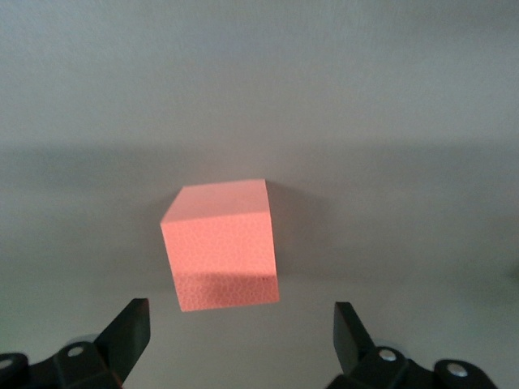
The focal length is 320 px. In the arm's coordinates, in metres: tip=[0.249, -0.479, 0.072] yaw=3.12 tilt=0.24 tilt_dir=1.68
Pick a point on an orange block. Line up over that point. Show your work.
Orange block: at (221, 242)
Going straight down, the gripper lands at: (243, 298)
Gap right in the image ≈ -0.011 m
Gap up in the image ≈ 0.035 m
Image right, in the arm's axes = (cos(yaw), sin(yaw)) = (cos(3.12), sin(3.12)) = (-1.000, 0.022)
Image up, in the arm's axes = (-sin(yaw), cos(yaw)) = (-0.022, -1.000)
Move = gap right · image right + gap up · image up = -0.011 · (-1.000, 0.022) + 0.035 · (-0.022, -1.000) = (0.010, -0.035) m
Goal = tip + move = (0.249, -0.479) + (0.010, -0.035) = (0.259, -0.514) m
Length of the move = √(0.010² + (-0.035)²) = 0.036 m
Lined up before moving (within 0.02 m)? 0.036 ≥ 0.02, so no
